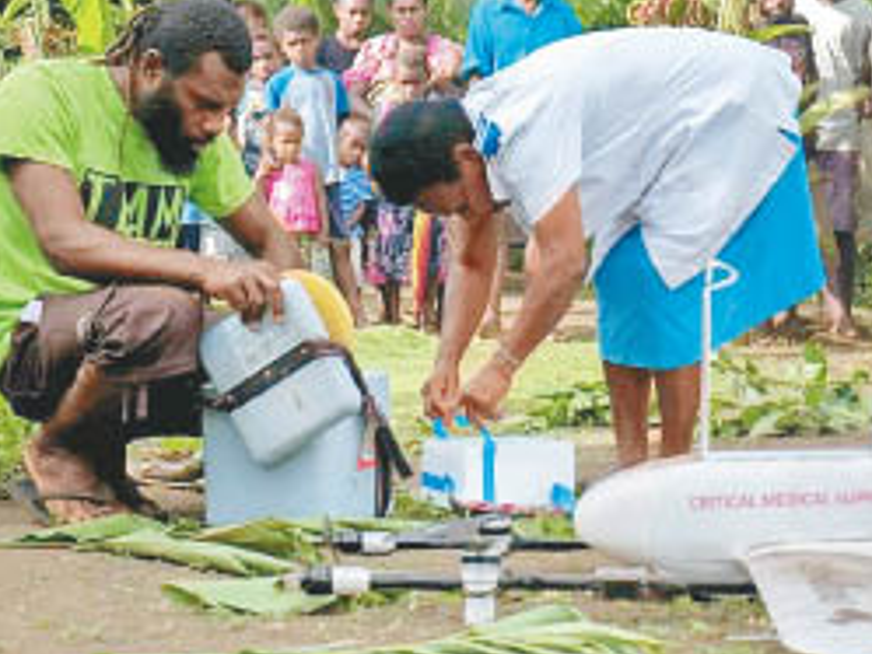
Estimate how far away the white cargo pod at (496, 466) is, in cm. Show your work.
Opposite edges: (419, 466), (576, 476)
Physical size ≈ 35.5 cm
Size in pixels = sqrt((576 - 419)^2 + (476 - 466)^2) = 157 px
Focal length ≈ 2740 px
Distance = focal length * physical size / size in pixels = 2740 * 35.5 / 157 = 619.6 cm
